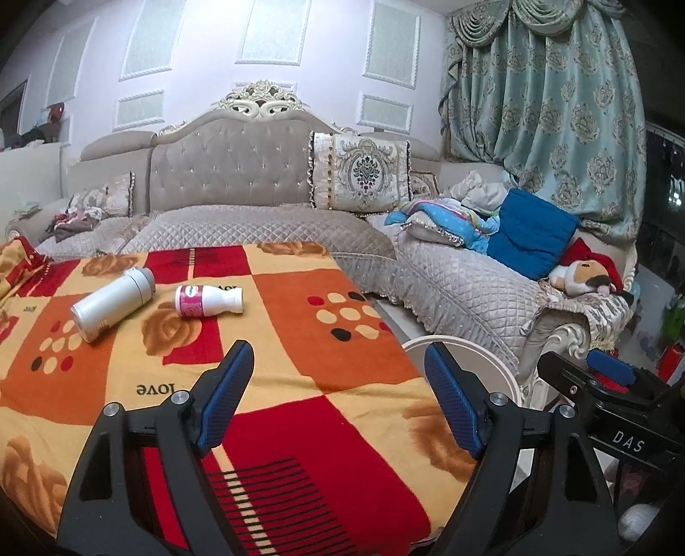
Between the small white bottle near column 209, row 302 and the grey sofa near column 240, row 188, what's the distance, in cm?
137.0 cm.

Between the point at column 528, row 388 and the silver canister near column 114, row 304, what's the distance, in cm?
104.7 cm.

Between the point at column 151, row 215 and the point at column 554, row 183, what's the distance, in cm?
243.8 cm.

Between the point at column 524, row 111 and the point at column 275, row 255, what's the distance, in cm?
179.0 cm.

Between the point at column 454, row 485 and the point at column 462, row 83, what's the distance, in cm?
244.5 cm.

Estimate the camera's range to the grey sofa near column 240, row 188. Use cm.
151.6 cm.

